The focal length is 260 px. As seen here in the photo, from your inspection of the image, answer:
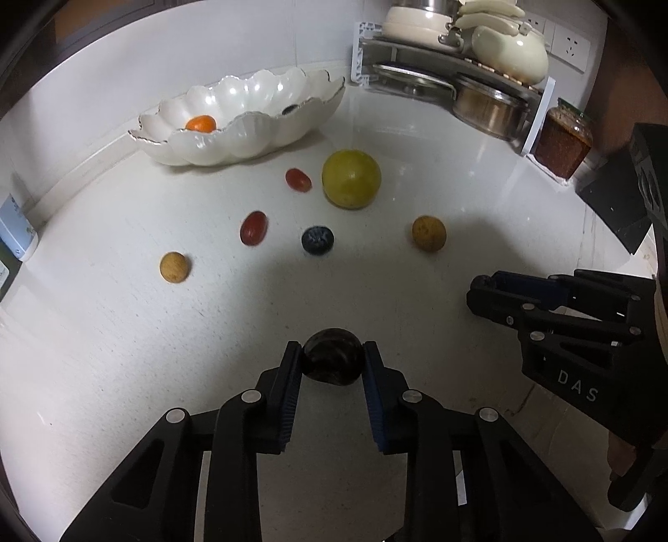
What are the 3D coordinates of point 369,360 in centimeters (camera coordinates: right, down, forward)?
(1.6, 3.2, 10.2)

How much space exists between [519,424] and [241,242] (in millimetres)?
238

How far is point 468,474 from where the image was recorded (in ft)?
0.167

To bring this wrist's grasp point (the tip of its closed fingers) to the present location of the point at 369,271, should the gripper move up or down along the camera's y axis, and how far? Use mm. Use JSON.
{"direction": "up", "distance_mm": 43}

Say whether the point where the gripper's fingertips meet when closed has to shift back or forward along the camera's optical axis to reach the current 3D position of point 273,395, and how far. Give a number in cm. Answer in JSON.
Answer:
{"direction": "back", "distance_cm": 5.2}

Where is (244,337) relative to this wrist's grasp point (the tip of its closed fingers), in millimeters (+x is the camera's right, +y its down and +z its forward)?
(-52, -2, 16)

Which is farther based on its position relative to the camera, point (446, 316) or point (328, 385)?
point (446, 316)

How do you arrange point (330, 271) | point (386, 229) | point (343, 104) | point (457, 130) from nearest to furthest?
point (330, 271) → point (386, 229) → point (457, 130) → point (343, 104)

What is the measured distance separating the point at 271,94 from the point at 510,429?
1.557 ft

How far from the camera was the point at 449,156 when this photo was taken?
27.8cm

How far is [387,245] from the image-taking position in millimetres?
188

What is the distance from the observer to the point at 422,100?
1.417 ft

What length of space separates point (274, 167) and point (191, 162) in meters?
0.090

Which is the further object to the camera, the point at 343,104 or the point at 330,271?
the point at 343,104

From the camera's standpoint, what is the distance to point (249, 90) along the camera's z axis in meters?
0.326

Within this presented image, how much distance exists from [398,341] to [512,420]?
0.096 meters

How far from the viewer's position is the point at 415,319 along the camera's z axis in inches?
6.10

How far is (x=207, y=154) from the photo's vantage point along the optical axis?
0.205 meters

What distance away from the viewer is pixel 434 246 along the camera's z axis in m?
0.176

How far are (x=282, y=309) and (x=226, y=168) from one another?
0.626ft

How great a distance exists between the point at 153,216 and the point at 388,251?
227 mm

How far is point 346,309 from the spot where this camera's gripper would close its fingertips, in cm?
3.5

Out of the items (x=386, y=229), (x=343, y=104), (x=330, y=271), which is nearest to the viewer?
(x=330, y=271)

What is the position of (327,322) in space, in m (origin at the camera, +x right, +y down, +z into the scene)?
(-0.002, 0.024, 0.153)

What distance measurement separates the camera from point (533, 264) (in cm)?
18.4

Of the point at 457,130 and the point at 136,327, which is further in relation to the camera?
the point at 457,130

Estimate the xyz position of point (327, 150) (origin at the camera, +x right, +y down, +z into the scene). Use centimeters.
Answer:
(-0.4, -15.2, 26.7)
